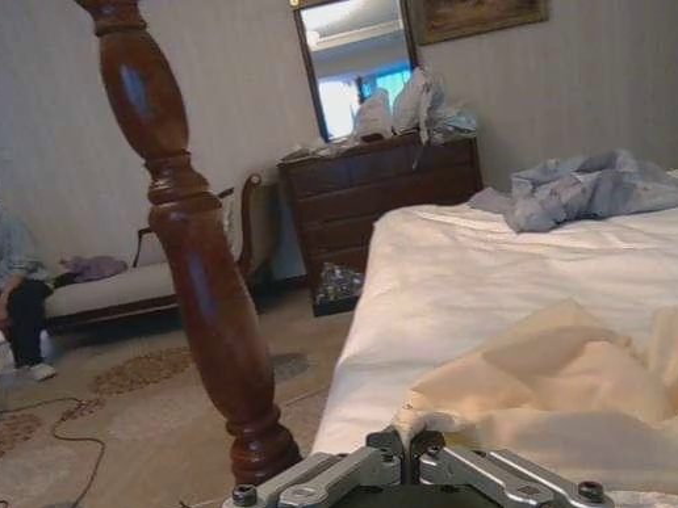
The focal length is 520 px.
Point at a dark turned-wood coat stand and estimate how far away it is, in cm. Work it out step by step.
Position in the image: (231, 357)
Opposite edges: (161, 243), (220, 224)
Size in pixels = sqrt((220 - 161)**2 + (243 - 224)**2) = 62 px
True size ~ 7.4 cm
Depth = focal length * true size / size in pixels = 520 * 7.4 / 62 = 62.1 cm
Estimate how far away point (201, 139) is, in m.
3.496
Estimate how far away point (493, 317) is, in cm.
64.4
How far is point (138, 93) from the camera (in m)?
0.569
